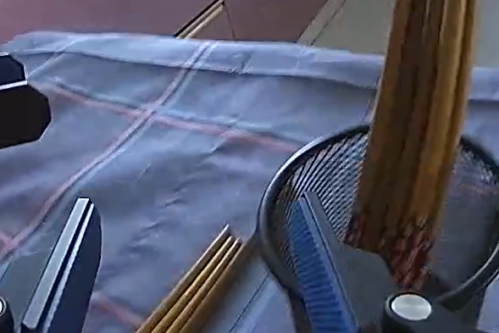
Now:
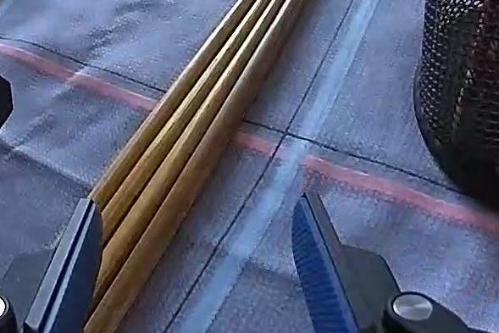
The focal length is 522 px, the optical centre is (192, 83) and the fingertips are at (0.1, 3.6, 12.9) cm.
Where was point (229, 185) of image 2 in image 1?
out of view
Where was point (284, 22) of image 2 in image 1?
[228, 276]
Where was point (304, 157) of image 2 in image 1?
out of view
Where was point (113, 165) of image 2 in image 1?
out of view
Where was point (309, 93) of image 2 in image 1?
[234, 327]
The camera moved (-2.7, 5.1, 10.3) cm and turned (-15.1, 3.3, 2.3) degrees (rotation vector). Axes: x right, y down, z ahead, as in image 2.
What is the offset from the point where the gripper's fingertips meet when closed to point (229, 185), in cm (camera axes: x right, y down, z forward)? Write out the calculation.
Same point in image 1: out of view, so can't triangulate
Depth ≈ 14.8 cm
Right of the camera = (x − centre x) × depth / focal length = (229 − 192) × 14.8 / 522 = 1.0 cm
Down from the camera = (y − centre y) × depth / focal length = (185 − 83) × 14.8 / 522 = 2.9 cm
From the fingertips = (right, down, depth) − fingertips = (1.0, 2.9, 14.8) − (0.1, 3.6, 12.9) = (0.9, -0.7, 1.9) cm
Would the fingertips close on that exact spot? no
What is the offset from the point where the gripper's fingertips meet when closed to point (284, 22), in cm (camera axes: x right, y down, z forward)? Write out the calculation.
Same point in image 1: (228, 276)
Lens distortion: too large to triangulate
Depth ≈ 18.0 cm
Right of the camera = (x − centre x) × depth / focal length = (284 − 192) × 18.0 / 522 = 3.2 cm
Down from the camera = (y − centre y) × depth / focal length = (22 − 83) × 18.0 / 522 = -2.1 cm
From the fingertips = (right, down, depth) − fingertips = (3.2, -2.1, 18.0) − (0.1, 3.6, 12.9) = (3.1, -5.7, 5.1) cm
Would the fingertips close on that exact spot? no
